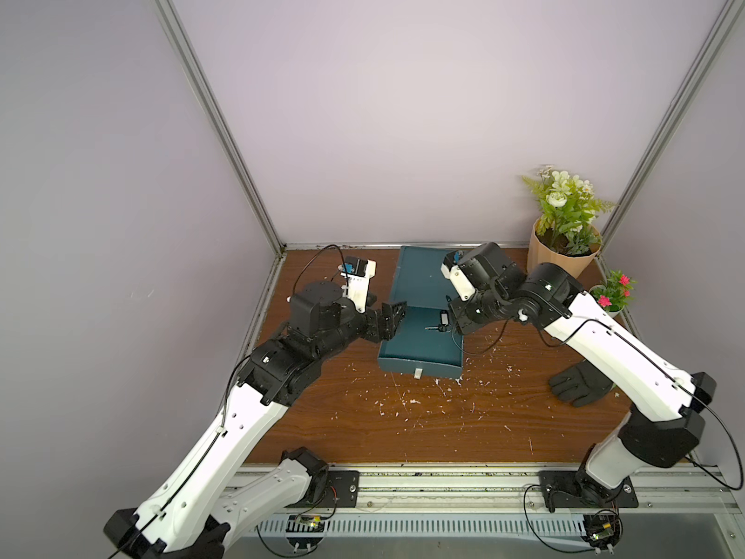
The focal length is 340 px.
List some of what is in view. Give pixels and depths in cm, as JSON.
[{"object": "green plant white flowers", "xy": [569, 204], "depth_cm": 91.5}]
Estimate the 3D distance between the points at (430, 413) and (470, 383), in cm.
13.7
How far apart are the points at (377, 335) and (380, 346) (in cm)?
18.6
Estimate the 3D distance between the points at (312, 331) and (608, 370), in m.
0.40
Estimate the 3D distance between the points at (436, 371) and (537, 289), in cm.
35.2
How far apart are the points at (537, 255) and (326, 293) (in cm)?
73.6
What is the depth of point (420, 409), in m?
0.87
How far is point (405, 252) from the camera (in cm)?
91.7
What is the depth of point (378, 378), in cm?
91.9
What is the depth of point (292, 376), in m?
0.44
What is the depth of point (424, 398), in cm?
88.4
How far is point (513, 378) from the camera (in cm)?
91.8
